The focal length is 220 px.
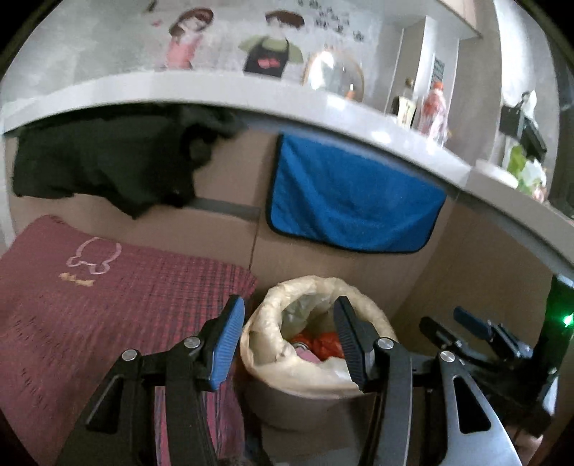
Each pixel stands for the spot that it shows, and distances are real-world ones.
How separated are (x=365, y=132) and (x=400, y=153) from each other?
73 millimetres

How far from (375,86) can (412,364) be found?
1.007 metres

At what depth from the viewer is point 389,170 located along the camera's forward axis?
34.0 centimetres

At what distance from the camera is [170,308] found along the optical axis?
0.281 metres

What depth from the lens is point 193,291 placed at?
326 mm

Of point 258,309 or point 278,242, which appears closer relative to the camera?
point 258,309

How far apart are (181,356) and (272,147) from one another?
1.037 feet

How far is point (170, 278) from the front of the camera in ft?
1.095

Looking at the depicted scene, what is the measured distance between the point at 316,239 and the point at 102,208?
1.450 feet

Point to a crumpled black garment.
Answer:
[100,161]

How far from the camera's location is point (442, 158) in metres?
0.315

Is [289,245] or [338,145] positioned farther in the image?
[289,245]

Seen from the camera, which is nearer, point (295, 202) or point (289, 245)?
point (295, 202)

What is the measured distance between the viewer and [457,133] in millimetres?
564

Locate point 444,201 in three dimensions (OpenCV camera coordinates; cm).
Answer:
(33.5, -8.7, 37.9)

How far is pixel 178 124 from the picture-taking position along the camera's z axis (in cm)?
23.2

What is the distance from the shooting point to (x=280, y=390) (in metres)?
0.242

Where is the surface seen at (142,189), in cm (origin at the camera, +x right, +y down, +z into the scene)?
(-21.8, -8.0, 27.2)
